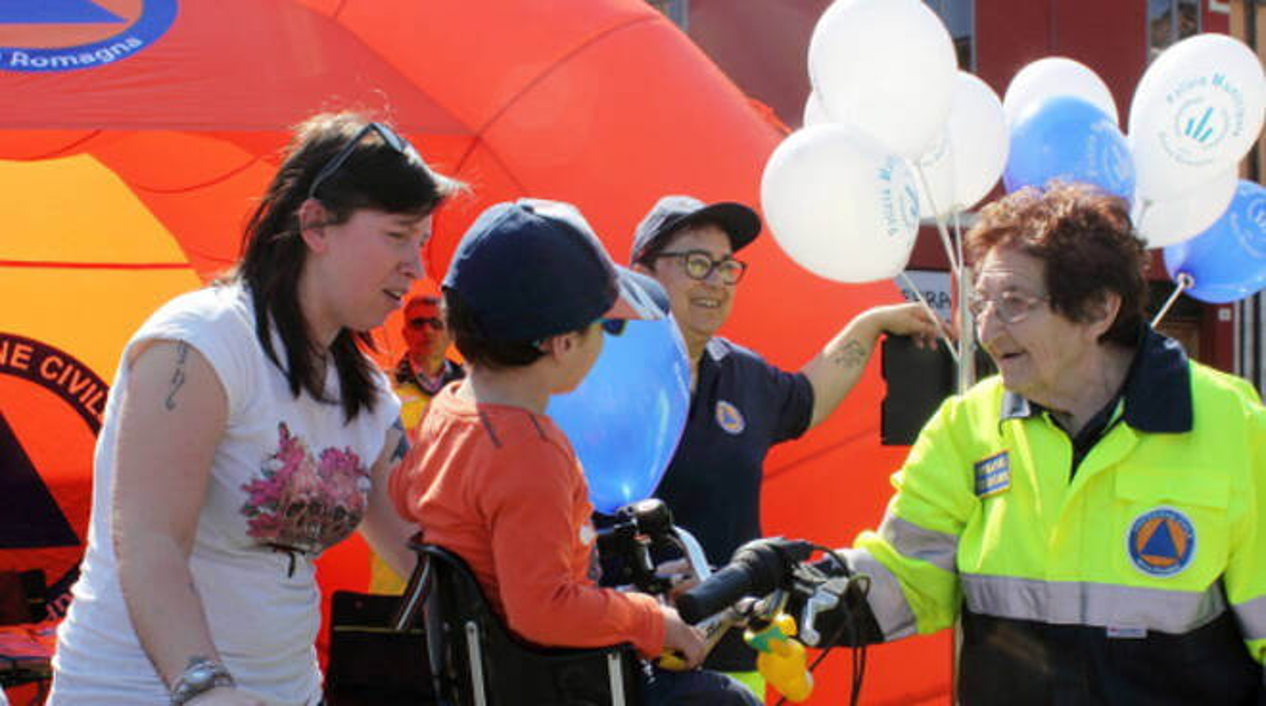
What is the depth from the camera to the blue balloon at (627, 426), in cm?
186.5
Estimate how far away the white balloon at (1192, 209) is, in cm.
394.7
